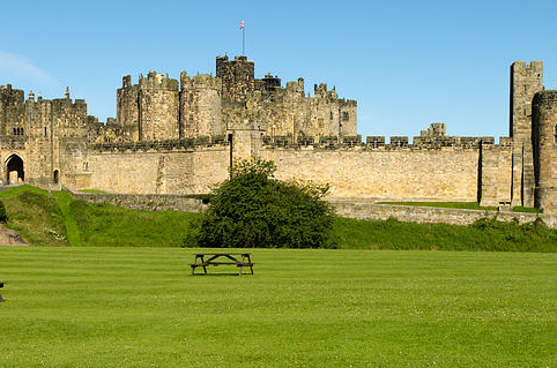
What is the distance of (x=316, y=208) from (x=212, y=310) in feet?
108

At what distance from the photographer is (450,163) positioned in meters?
61.3

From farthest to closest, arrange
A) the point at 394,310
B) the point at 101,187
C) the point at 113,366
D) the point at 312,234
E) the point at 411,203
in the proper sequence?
the point at 101,187
the point at 411,203
the point at 312,234
the point at 394,310
the point at 113,366

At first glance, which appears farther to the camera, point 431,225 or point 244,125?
point 244,125

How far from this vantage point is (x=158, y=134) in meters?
69.4

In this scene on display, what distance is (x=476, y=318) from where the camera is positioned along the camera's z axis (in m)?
14.4

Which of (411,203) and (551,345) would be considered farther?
(411,203)

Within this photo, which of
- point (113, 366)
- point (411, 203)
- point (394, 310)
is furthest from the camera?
point (411, 203)

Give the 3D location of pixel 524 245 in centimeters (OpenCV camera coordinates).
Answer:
(1428, 353, 4910)

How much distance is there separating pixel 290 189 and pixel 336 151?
46.2 ft

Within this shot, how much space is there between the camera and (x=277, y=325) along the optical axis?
14182mm

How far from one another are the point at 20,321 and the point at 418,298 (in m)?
7.80

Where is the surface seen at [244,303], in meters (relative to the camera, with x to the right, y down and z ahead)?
(-0.68, 2.41, 17.23)

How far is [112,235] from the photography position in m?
52.2

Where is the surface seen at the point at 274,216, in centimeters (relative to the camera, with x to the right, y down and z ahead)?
(-21, 177, 4704)

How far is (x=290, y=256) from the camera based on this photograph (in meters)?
33.2

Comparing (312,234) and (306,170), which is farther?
(306,170)

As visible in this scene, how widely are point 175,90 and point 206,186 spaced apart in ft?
31.0

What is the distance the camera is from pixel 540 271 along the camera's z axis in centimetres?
2458

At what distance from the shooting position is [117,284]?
70.7 ft

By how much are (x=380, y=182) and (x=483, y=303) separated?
4677 centimetres

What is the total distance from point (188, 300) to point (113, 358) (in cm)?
618

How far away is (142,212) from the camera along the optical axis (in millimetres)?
55945
